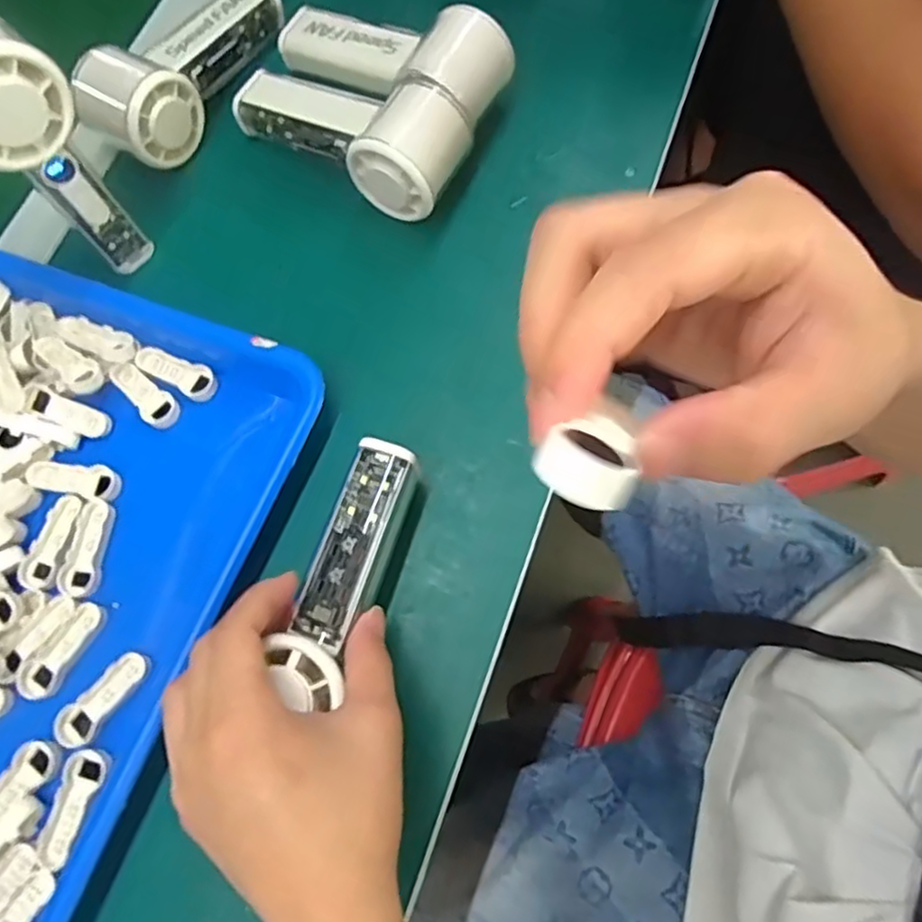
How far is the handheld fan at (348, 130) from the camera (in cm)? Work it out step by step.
Edges: (256, 72), (449, 184)
Real span ≈ 13.8 cm
Apparent span = sqrt((449 - 256)^2 + (184 - 72)^2) = 223 px
Focal length ≈ 670 px
Depth = focal length * real span / apparent span = 670 * 13.8 / 223 = 41.5 cm
